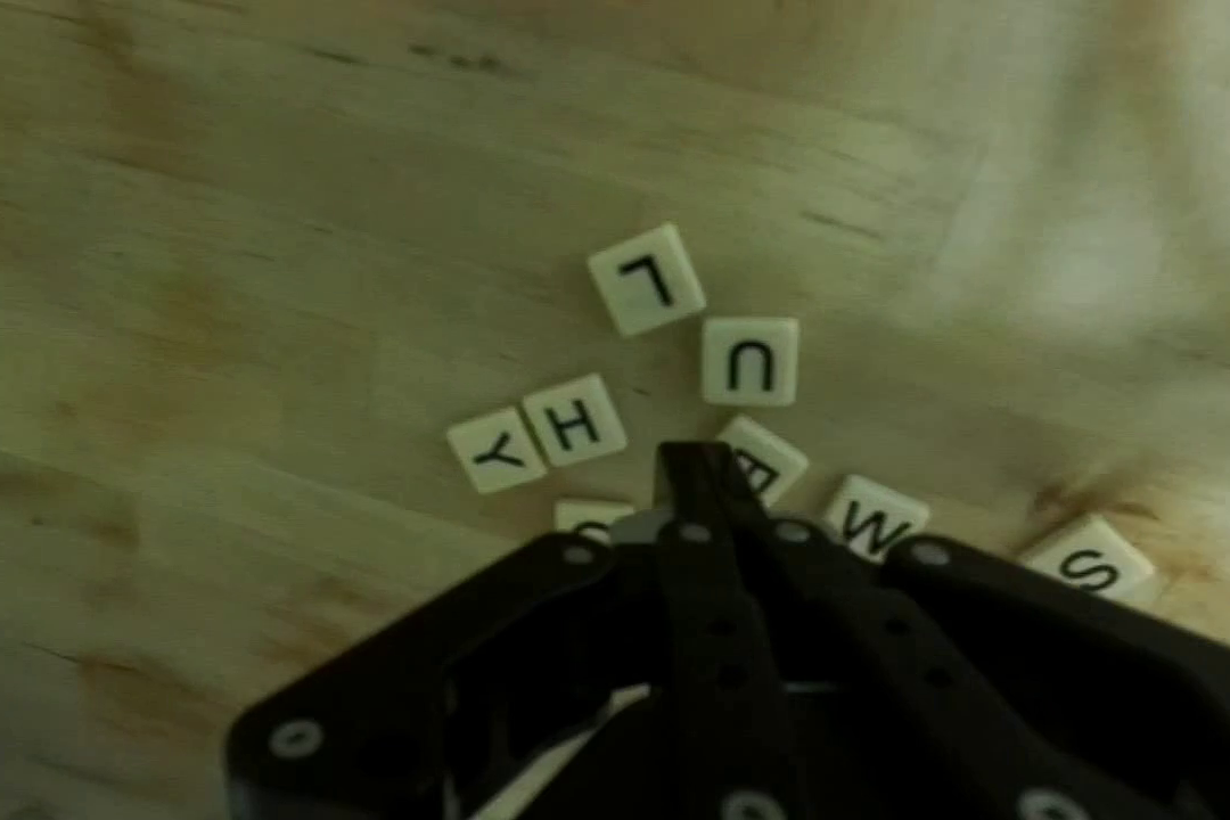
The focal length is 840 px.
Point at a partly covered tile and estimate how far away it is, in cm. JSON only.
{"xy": [765, 456], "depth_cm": 17.8}
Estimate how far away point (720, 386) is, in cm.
17.2
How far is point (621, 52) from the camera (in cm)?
14.9
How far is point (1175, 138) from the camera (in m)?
0.138
